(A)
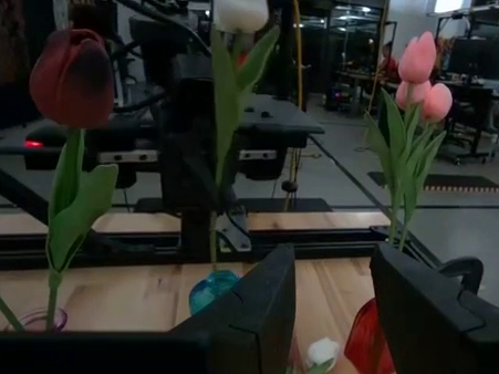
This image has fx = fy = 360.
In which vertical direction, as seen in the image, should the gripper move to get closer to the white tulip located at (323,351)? down
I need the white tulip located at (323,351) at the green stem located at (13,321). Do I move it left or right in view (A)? left
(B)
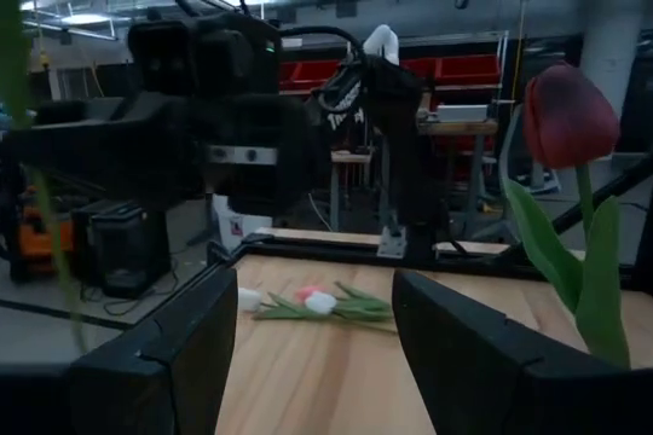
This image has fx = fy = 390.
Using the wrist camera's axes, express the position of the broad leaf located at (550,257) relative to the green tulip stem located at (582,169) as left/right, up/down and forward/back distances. left 0.3 cm, down 4.1 cm, forward 1.6 cm
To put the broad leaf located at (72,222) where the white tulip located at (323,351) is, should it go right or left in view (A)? right
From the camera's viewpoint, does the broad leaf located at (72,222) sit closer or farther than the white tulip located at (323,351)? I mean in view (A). closer
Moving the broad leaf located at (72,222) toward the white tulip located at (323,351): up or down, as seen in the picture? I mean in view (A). down
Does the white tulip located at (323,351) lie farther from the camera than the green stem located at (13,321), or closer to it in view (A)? farther
